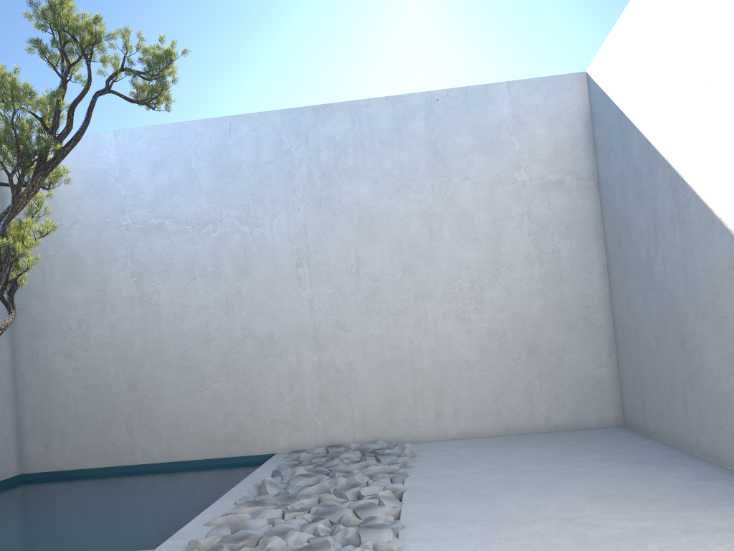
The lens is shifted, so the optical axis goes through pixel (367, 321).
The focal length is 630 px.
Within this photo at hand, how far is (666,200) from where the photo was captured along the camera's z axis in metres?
3.66

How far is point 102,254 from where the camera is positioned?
5220 millimetres

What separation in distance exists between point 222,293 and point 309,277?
2.36ft

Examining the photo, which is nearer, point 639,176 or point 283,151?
point 639,176

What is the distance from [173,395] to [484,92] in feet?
11.4

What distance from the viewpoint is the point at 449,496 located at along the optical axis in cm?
318

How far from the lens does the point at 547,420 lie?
16.0ft

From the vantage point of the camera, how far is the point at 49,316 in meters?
5.24

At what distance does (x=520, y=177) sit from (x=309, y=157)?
1683mm

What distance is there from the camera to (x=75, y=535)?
10.7ft

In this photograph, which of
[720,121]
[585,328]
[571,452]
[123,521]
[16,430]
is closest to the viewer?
[720,121]

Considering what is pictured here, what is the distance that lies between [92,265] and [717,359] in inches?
179

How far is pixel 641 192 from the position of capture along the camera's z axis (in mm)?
4020

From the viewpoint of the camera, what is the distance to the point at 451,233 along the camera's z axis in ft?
16.4

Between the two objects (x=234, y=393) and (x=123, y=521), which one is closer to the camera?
(x=123, y=521)

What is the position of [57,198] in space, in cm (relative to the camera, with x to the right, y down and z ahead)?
(-257, -102, 527)

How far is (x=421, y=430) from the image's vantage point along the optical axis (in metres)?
4.96

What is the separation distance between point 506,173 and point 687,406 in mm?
2235

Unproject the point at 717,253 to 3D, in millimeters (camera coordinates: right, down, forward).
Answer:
(1717, -332, 3103)

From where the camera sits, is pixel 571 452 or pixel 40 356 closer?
pixel 571 452

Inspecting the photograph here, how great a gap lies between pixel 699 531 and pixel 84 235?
4.83 metres

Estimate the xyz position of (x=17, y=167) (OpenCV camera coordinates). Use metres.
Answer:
(-1.39, -0.61, 2.52)

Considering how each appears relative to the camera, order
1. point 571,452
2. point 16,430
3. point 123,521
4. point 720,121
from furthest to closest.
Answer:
point 16,430 → point 571,452 → point 123,521 → point 720,121
